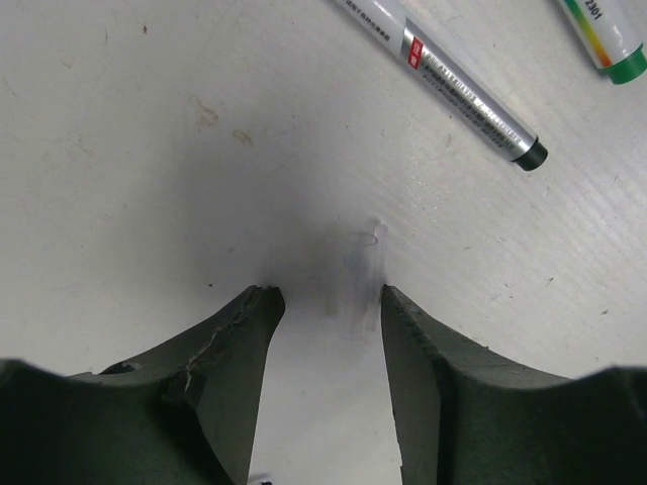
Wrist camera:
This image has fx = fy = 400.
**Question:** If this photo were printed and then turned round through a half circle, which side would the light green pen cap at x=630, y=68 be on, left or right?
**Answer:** left

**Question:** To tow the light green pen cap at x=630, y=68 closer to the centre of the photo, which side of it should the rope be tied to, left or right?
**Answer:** left

